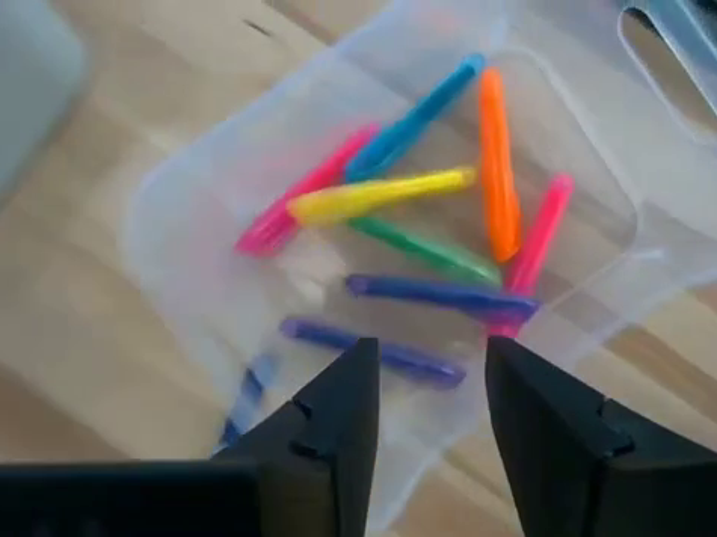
Query: Which sits closer to the frame's right border: the blue marker @ [500, 308] or the yellow marker @ [343, 202]?
Result: the blue marker
Query: Working leftmost-first in the camera view, which should be grasped before the other, the yellow marker @ [343, 202] or the blue marker @ [500, 308]?
Result: the yellow marker
